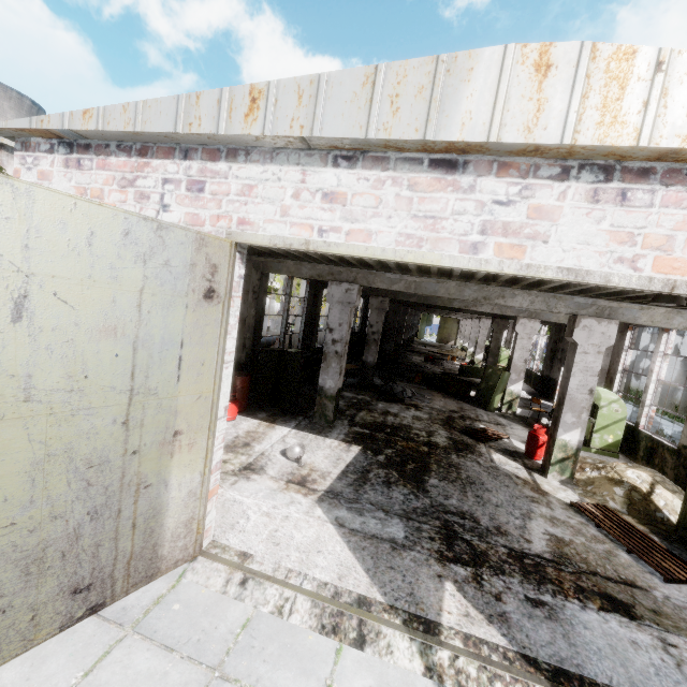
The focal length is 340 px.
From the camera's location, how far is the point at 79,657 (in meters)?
3.07

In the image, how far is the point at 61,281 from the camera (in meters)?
2.66

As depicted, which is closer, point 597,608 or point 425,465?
point 597,608

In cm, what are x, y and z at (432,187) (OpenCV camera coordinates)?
(85, -150, 330)

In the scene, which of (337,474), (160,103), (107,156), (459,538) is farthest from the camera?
(337,474)

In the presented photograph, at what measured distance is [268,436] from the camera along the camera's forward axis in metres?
8.20

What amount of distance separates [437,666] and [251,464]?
4.39m

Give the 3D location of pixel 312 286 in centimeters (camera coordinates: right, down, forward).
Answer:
(-137, -258, 1541)

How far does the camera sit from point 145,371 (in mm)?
3314

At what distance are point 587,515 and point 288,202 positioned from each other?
7738mm

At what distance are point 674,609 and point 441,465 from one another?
412 cm

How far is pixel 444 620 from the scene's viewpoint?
12.8 ft

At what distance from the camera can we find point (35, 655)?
304cm

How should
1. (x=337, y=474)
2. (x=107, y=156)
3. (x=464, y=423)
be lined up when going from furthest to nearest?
(x=464, y=423), (x=337, y=474), (x=107, y=156)

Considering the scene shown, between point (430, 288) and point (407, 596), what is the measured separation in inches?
256

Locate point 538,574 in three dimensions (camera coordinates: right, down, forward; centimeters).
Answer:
(278, 330, 489)

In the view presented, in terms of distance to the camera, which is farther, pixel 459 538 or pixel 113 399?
pixel 459 538

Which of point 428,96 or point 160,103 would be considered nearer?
point 428,96

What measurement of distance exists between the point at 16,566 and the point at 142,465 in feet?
3.55

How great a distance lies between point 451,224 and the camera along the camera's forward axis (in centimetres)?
327

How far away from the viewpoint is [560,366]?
17500 mm

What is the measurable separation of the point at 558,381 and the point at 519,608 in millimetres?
15863

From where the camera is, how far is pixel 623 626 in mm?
4219
